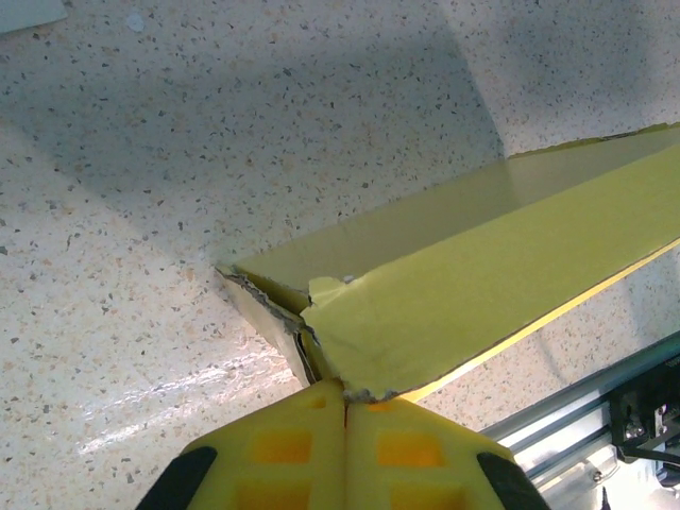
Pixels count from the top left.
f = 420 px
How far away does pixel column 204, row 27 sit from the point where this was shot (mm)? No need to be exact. 199
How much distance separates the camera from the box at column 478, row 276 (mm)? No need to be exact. 108
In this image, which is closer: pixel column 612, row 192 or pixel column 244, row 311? pixel column 612, row 192
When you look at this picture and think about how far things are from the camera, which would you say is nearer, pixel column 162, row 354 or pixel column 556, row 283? pixel column 556, row 283
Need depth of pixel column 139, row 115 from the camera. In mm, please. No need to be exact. 192
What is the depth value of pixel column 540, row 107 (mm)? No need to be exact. 290
